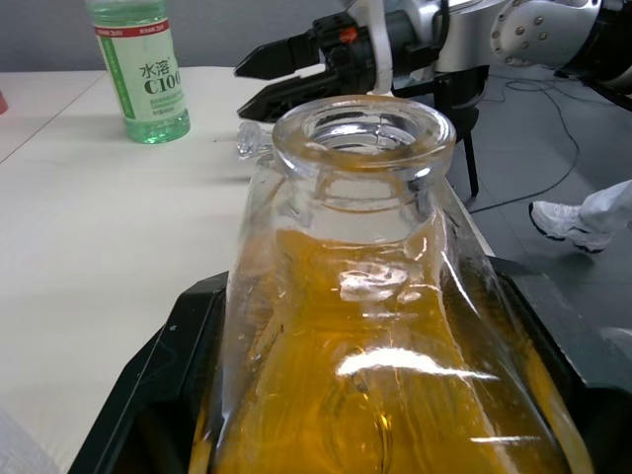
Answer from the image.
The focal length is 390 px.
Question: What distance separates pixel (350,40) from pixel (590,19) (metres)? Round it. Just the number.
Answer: 0.16

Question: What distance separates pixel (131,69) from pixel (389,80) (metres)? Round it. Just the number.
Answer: 0.22

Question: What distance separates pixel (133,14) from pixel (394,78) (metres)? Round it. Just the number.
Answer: 0.22

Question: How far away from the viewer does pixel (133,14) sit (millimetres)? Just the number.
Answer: 309

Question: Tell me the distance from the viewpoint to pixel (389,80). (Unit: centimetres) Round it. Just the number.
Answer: 27

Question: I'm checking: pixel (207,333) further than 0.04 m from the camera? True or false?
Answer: True.

